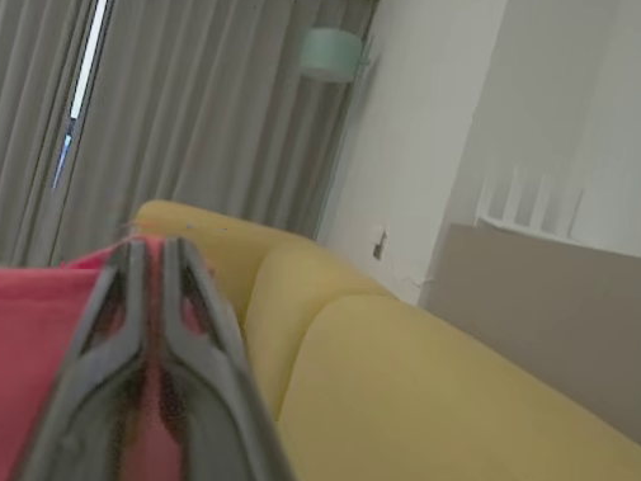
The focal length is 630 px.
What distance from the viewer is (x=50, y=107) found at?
338.9 centimetres

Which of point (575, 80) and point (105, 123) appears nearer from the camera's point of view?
point (575, 80)

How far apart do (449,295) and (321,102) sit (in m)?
2.202

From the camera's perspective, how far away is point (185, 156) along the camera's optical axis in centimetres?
354.1

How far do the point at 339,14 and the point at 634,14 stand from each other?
2142 millimetres

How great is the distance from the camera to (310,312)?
1.614 metres

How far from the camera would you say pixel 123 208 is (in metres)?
3.495

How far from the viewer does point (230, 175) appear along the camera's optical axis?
3589 millimetres

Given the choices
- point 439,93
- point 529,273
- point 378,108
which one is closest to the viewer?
point 529,273

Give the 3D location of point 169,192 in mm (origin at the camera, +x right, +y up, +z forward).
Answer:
(-854, 276, 3537)

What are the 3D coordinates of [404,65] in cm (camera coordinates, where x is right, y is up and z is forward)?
(33.0, 71.6, 269.8)

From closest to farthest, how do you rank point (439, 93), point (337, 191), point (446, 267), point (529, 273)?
1. point (529, 273)
2. point (446, 267)
3. point (439, 93)
4. point (337, 191)

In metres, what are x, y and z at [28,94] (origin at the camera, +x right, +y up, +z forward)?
(-1.677, 0.858, 3.362)

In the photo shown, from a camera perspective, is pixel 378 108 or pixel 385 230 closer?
pixel 385 230

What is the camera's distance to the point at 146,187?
352.3cm

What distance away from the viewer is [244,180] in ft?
11.828

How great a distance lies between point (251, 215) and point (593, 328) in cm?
267.5

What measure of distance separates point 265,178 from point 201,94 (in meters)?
0.609

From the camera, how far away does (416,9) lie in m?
2.740

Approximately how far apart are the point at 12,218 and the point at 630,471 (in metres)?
3.433

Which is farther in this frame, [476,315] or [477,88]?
[477,88]

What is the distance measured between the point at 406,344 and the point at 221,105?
2724 millimetres

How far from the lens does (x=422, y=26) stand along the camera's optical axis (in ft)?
8.465
